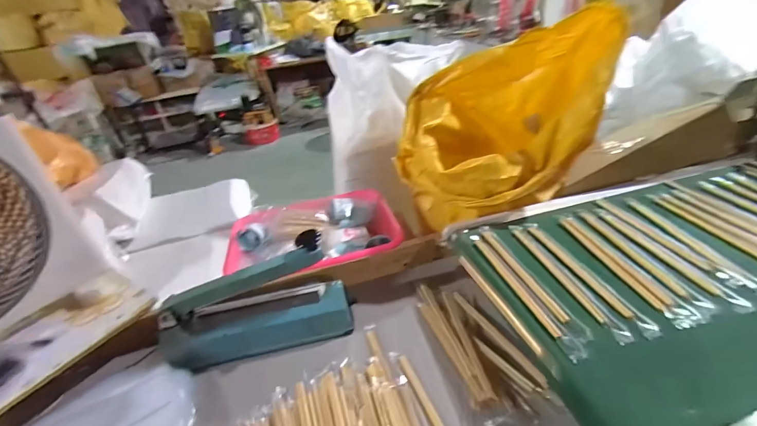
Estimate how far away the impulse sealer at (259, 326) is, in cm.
58.3
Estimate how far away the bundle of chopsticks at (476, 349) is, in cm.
57.1
